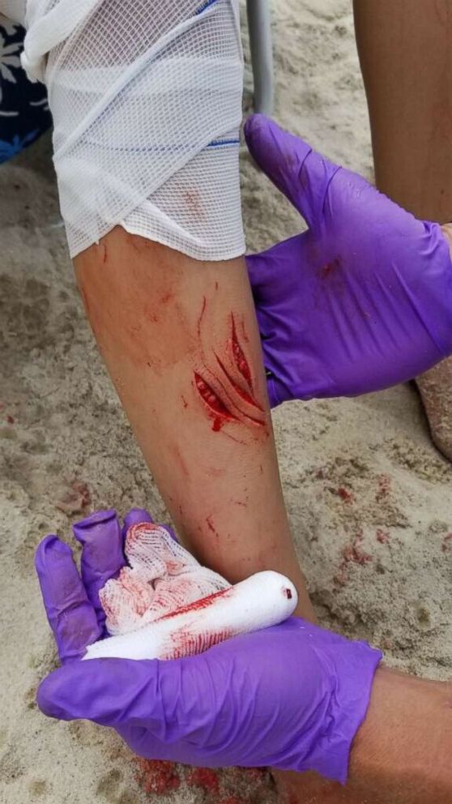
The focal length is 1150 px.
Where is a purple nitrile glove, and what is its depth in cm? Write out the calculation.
Location: (209, 688)
Opposite edges: (58, 642), (357, 727)
Size in pixels = √((357 − 58)² + (727 − 642)²) = 311 px
Physical size ≈ 16.0 cm
Distance = focal length × physical size ÷ size in pixels = 1150 × 16.0 ÷ 311 = 59.2 cm
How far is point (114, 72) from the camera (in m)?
0.595
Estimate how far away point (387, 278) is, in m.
0.661
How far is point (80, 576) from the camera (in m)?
0.652
